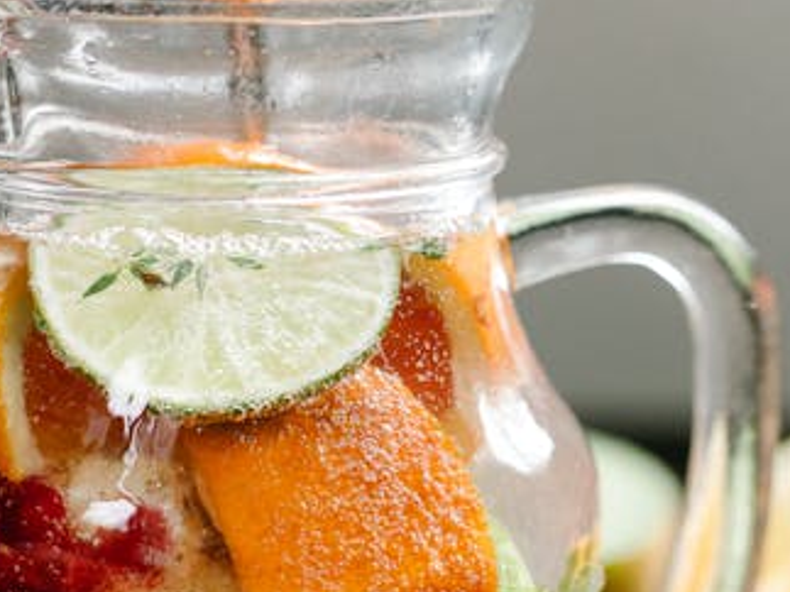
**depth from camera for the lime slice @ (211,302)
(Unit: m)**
0.498 meters

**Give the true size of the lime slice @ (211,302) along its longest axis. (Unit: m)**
0.046 meters

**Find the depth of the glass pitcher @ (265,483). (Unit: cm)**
48.9 centimeters

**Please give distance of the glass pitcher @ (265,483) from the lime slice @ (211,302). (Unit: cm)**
2.5 centimeters

